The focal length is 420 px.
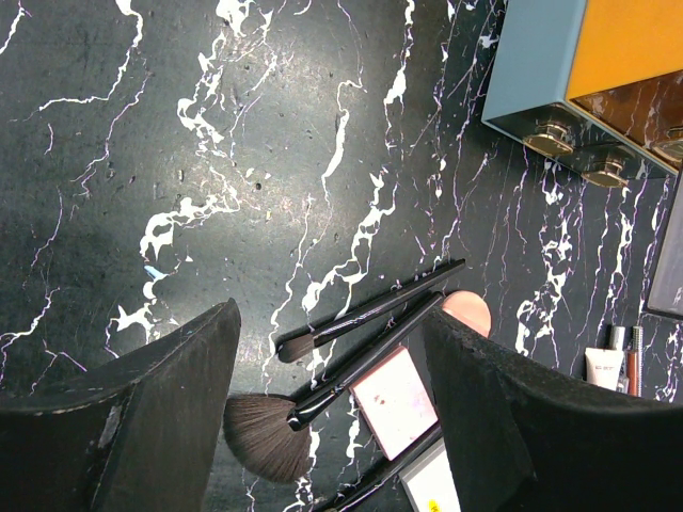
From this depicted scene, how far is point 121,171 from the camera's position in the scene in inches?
9.02

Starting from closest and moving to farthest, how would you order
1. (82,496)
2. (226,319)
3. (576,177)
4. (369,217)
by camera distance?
1. (82,496)
2. (226,319)
3. (369,217)
4. (576,177)

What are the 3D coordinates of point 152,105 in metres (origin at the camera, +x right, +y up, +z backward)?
(-0.102, 0.086, -0.233)

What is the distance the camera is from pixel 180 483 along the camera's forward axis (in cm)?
9.5

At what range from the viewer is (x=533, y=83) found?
0.299m

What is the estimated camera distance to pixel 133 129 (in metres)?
0.230

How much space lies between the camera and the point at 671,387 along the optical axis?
0.525 meters

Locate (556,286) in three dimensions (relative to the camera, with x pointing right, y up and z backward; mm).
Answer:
(216, -27, -404)

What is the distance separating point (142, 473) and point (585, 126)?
1.116 ft

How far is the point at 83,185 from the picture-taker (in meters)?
0.222

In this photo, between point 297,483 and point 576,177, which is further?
point 576,177

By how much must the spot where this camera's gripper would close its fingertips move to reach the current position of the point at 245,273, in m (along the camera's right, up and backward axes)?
(-0.054, 0.009, -0.117)

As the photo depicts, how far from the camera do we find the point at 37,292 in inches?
8.54

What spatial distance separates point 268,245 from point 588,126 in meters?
0.244

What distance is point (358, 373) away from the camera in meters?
0.297

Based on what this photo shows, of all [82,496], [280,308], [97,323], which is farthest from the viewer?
[280,308]

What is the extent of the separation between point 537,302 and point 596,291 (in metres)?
0.091

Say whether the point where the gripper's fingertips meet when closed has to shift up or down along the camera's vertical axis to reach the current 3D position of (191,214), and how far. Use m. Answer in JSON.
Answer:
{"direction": "up", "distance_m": 0.045}

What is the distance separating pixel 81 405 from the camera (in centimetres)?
5.9

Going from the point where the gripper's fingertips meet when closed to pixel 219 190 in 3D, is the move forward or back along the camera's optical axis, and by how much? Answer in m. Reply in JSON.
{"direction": "forward", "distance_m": 0.104}

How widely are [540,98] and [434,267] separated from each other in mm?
142

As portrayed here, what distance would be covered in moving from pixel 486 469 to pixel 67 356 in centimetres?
22.6

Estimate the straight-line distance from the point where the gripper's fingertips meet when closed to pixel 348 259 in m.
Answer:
0.150

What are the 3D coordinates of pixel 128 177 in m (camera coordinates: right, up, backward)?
(-0.114, 0.045, -0.231)

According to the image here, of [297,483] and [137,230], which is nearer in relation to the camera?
[137,230]

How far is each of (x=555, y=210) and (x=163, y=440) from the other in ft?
1.316

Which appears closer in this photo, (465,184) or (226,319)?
(226,319)
